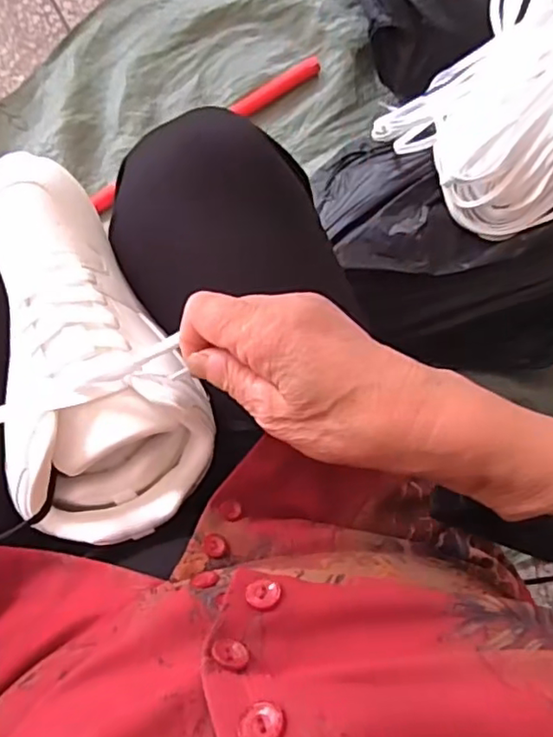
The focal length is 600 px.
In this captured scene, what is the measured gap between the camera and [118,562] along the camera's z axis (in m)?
0.31

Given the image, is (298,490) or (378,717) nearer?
(378,717)

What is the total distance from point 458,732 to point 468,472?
0.457 feet

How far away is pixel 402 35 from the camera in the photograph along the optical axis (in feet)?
2.68

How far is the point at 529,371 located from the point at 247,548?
62.9 cm

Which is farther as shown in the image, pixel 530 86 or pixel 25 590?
pixel 530 86

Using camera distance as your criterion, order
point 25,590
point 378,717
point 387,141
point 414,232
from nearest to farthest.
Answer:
point 378,717 < point 25,590 < point 414,232 < point 387,141

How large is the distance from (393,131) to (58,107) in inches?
18.12

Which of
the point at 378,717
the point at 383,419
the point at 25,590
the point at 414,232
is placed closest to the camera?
the point at 378,717

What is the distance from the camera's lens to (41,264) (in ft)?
1.11

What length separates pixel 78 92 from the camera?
86.1cm

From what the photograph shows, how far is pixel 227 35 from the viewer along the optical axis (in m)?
0.90

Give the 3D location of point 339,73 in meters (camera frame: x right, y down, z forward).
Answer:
(0.087, -0.408, 0.894)

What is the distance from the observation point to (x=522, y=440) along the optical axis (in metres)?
0.26

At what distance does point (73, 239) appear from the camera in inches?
13.94

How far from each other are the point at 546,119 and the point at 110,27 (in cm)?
59.8

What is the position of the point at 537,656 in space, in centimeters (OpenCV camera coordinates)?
(7.3, 8.2, 16.5)

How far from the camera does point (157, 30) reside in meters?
0.89

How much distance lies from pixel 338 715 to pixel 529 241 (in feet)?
2.01

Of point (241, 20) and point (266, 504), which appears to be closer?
point (266, 504)

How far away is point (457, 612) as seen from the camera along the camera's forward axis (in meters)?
0.21

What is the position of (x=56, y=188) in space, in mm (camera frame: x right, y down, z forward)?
(-132, -106, 370)

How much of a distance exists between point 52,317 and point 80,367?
0.03m
